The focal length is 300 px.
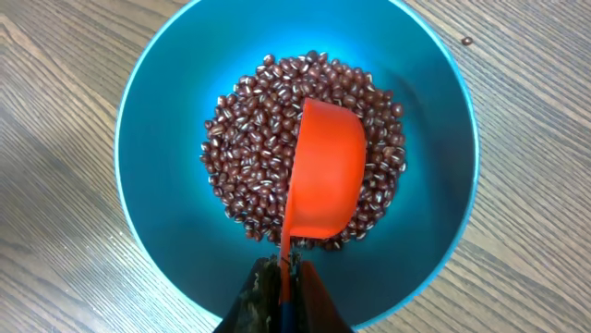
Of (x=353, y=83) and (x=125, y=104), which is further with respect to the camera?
(x=353, y=83)

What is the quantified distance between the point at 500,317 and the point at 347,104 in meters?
0.197

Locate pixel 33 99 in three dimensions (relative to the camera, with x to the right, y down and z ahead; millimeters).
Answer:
(-241, -61, 276)

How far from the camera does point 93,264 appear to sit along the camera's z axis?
0.276 metres

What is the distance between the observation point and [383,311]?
130 mm

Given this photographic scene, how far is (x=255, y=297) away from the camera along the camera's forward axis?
0.067 metres

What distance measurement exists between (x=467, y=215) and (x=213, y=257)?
13.3 centimetres

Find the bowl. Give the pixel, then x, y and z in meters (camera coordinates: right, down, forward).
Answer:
[151, 241], at (-0.072, 0.039, 0.153)

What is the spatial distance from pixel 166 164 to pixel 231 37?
0.080 meters

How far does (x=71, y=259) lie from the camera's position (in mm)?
279

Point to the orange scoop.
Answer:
[329,171]

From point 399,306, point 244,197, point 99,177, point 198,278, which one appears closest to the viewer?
point 399,306

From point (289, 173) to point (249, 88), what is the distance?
0.059 meters

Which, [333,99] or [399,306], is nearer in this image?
[399,306]

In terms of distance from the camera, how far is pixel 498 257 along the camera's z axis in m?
0.216

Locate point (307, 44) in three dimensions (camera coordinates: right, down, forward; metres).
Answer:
(0.008, -0.071, 0.176)

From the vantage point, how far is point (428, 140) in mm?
155

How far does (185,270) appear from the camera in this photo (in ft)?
0.514

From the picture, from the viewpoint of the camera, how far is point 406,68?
0.486ft
